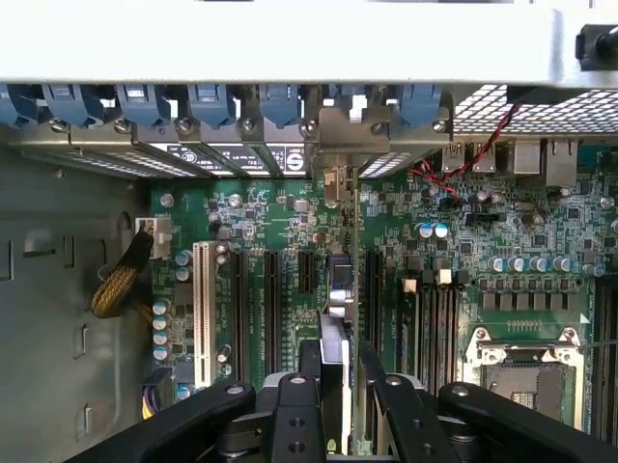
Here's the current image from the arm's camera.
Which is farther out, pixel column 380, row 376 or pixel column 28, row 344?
Pixel column 28, row 344
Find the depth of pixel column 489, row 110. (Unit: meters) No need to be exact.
Around 0.15 metres
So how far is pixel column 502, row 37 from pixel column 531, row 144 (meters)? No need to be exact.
Around 0.15 metres
